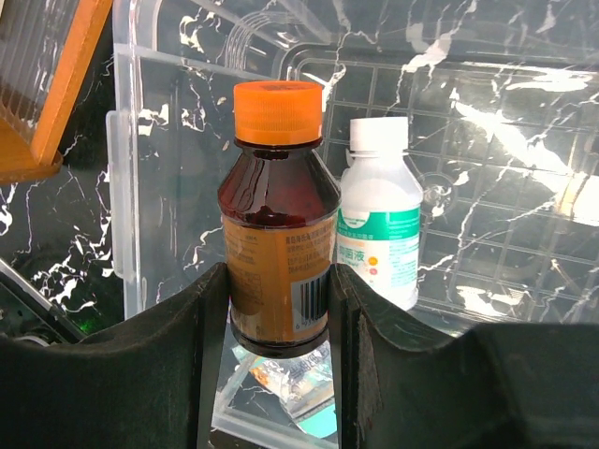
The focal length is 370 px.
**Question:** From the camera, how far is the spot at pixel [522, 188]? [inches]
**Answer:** 7.7in

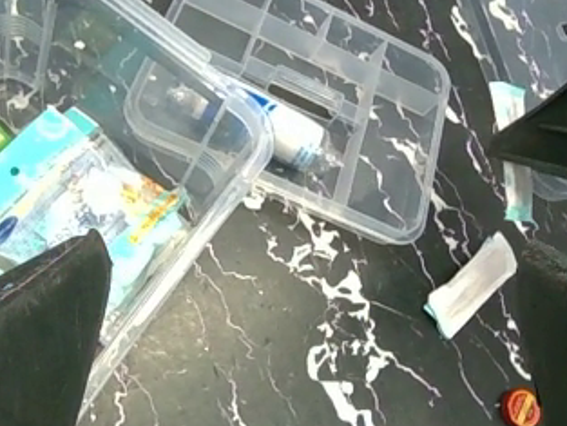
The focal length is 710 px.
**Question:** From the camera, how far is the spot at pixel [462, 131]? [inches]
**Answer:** 21.1in

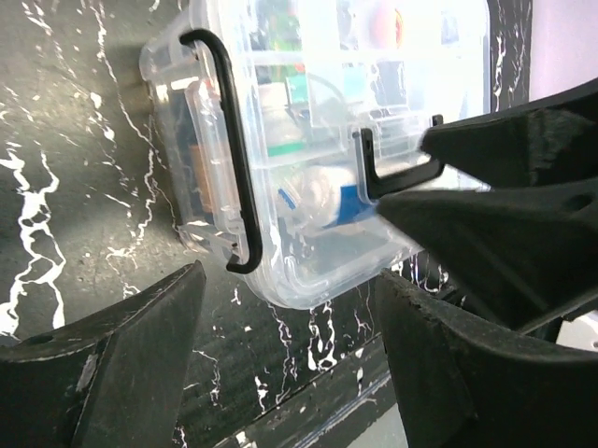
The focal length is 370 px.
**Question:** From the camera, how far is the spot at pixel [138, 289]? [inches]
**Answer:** 10.5in

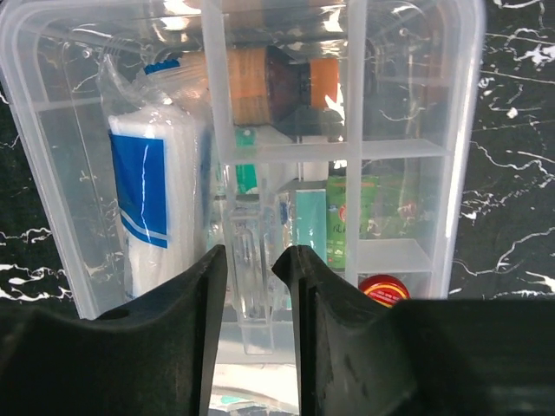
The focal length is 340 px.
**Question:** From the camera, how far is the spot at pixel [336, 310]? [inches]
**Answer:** 2.9in

